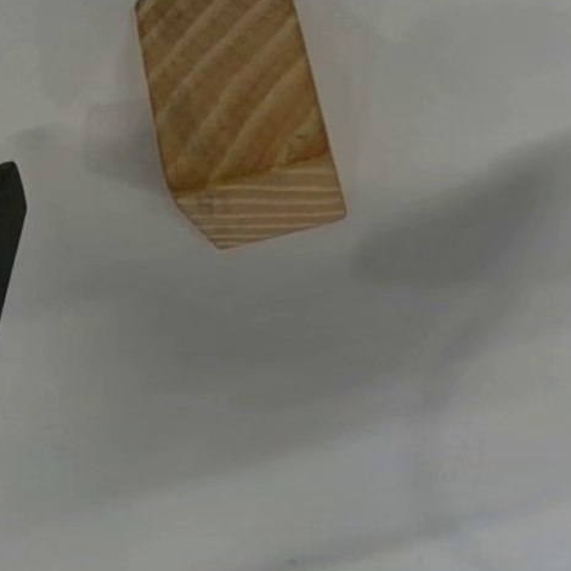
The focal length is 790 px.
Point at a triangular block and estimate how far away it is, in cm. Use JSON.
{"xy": [237, 101], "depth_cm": 11.7}
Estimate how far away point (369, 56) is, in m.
0.131
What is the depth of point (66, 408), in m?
0.166
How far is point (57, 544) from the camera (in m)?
0.185
